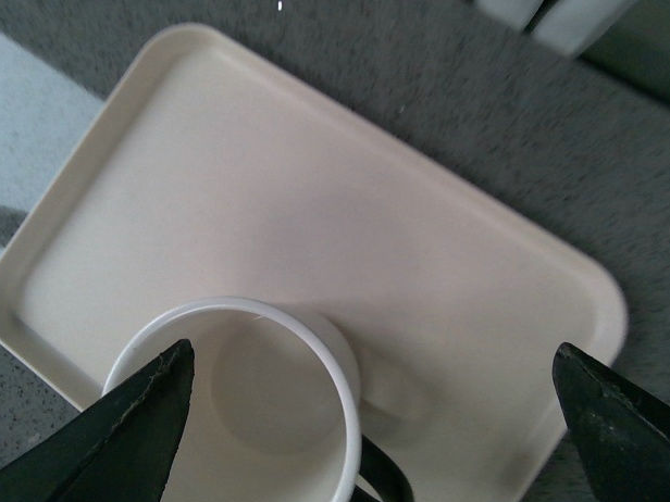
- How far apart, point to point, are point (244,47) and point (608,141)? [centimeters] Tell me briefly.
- The distance is about 21.7 centimetres.
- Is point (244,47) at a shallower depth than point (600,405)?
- Nope.
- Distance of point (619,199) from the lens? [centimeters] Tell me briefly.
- It's about 23.0 centimetres away.
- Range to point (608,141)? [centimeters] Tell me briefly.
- 23.5 centimetres.
